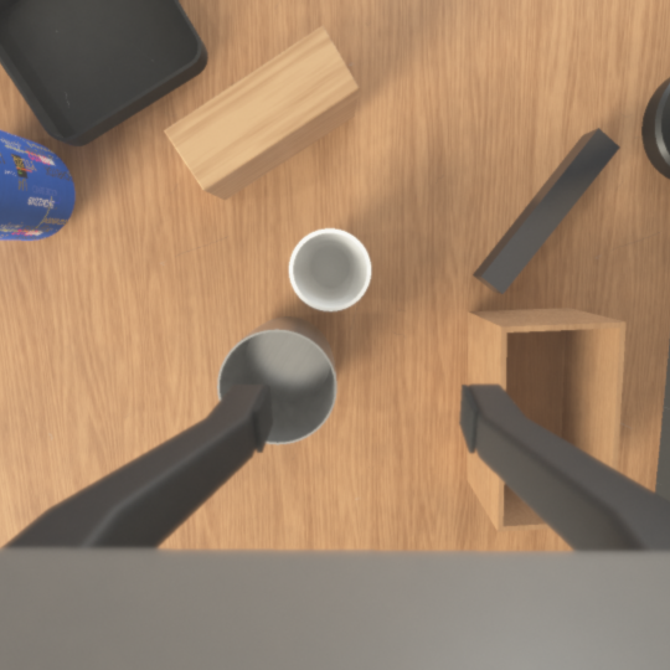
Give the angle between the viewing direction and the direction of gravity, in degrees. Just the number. 10
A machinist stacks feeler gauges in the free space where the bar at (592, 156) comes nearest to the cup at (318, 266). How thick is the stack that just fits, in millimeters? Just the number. 94
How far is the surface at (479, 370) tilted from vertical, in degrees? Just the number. 0
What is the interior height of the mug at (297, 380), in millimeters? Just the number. 83
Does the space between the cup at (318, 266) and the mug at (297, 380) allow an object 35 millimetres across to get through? no
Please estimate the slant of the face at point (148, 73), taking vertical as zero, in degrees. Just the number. 90
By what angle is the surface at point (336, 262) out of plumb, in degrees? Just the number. 90
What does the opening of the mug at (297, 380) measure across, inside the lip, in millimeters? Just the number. 75
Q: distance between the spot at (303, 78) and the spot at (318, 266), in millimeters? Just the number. 138
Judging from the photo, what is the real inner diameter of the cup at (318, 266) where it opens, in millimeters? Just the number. 50
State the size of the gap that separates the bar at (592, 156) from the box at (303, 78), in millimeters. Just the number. 152
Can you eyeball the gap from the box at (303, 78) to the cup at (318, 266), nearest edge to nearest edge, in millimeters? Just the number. 60
